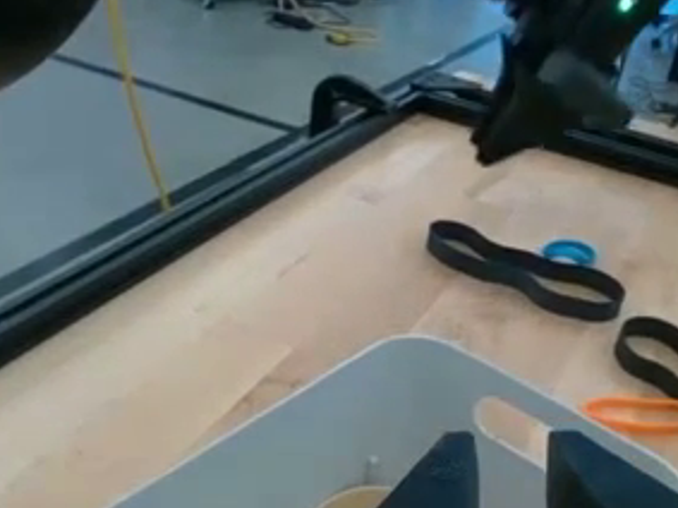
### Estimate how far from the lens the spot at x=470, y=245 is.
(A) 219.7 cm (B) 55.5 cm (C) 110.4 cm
B

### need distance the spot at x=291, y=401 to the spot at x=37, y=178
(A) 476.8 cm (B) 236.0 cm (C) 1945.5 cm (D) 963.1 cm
B

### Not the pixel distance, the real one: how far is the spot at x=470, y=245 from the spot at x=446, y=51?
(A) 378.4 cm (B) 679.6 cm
A

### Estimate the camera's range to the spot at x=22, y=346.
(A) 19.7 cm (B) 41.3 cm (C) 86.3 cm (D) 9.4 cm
B

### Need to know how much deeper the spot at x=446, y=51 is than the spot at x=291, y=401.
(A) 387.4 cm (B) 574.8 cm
A

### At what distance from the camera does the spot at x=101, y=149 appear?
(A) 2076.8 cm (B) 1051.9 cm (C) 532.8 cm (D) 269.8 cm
D

